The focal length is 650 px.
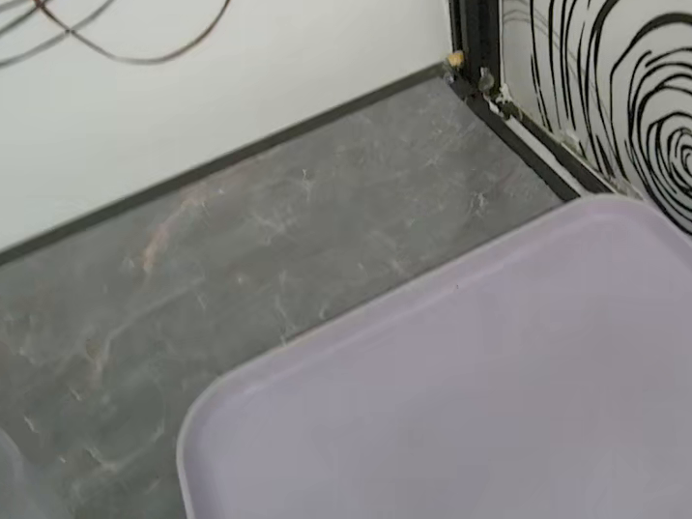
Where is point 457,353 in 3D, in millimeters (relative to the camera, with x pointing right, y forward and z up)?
(58, 327, -44)

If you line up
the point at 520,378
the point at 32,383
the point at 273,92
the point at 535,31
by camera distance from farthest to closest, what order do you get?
the point at 273,92 > the point at 535,31 > the point at 32,383 > the point at 520,378

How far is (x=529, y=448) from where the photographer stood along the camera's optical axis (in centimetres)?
28.8

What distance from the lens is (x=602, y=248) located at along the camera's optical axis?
13.53 inches

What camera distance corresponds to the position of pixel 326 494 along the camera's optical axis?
0.30 metres

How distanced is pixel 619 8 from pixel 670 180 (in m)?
0.10

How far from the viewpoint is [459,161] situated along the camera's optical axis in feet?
1.36

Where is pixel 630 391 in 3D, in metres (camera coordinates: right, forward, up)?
(0.134, 0.292, -0.058)

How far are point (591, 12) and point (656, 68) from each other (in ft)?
0.19

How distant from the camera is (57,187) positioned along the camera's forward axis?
0.47 m

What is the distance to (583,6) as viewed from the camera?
38.5cm

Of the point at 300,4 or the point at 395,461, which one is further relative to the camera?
the point at 300,4

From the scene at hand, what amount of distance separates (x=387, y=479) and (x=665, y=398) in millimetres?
132

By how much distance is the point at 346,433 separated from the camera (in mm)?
314

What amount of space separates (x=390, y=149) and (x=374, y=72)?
9.3cm

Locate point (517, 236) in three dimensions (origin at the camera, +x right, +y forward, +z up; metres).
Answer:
(0.098, 0.357, 0.012)

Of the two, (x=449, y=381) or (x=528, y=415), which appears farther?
(x=449, y=381)

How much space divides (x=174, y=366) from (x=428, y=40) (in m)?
0.30

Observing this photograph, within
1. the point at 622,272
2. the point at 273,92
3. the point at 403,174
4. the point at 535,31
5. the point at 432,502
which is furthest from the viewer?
the point at 273,92

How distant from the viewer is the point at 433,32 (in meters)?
0.50

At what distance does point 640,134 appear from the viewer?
382 millimetres

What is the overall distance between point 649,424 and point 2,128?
407 millimetres
